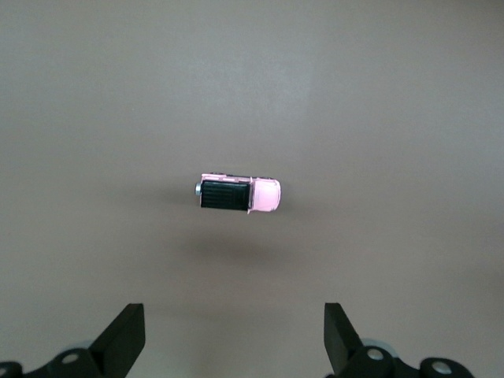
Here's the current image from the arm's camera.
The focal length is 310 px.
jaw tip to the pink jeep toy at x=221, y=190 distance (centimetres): 30.1
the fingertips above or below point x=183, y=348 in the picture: above
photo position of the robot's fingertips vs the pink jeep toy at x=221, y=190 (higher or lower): lower
